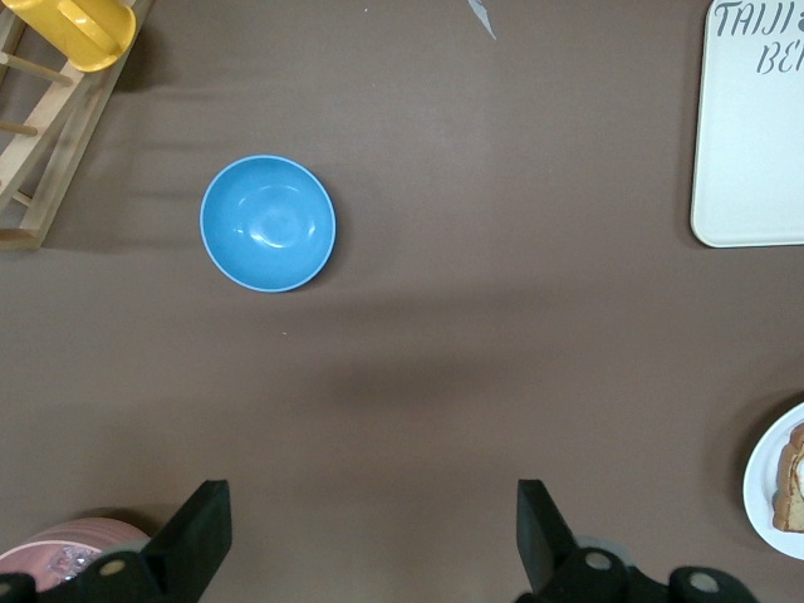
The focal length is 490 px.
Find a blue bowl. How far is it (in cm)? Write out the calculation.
Position in the image: (266, 210)
Opposite edges: (267, 156), (267, 292)
Apparent size = 292 - 156 = 136 px
Physical size ≈ 13.6 cm
Depth = focal length * physical size / apparent size = 490 * 13.6 / 136 = 49.0 cm
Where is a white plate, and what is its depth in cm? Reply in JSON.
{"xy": [760, 489], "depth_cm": 58.6}
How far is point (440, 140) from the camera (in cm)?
51.3
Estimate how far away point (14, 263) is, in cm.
53.6
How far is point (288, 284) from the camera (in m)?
0.509
